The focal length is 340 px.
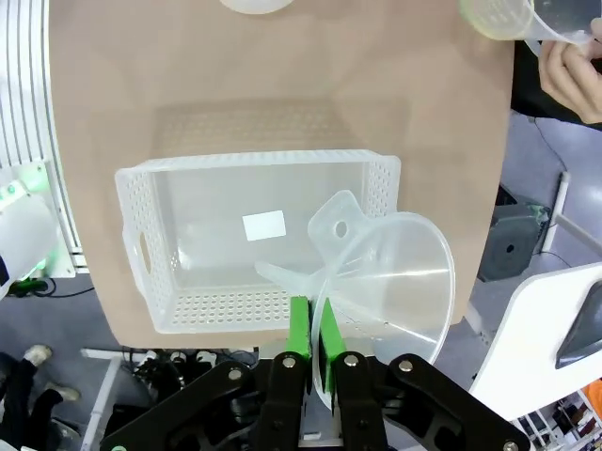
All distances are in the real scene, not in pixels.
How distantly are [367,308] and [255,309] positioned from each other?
278 mm

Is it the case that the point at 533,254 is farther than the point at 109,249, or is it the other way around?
the point at 533,254

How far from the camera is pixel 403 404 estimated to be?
0.312 ft

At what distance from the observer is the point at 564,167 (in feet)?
4.35

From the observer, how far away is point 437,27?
334 mm

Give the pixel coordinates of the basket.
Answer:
[254, 163]

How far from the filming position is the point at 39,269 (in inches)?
21.12

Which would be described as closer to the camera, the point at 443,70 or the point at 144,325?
the point at 443,70

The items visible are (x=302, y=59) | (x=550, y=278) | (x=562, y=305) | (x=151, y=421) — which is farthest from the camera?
(x=562, y=305)

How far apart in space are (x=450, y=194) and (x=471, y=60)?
18.2 centimetres

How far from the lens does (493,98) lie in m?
0.38

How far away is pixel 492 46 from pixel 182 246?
48.4 cm

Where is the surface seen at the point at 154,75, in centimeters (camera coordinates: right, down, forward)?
(-16.6, -17.3, 33.1)

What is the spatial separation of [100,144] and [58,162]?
0.21m

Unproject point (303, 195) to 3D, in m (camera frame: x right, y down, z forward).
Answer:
(0.000, -0.042, 0.416)

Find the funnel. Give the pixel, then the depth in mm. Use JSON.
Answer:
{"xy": [391, 283], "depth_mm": 182}

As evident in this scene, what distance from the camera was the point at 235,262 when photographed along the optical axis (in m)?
0.45

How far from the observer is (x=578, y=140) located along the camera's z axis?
126.9cm

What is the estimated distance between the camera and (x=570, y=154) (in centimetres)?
129.8
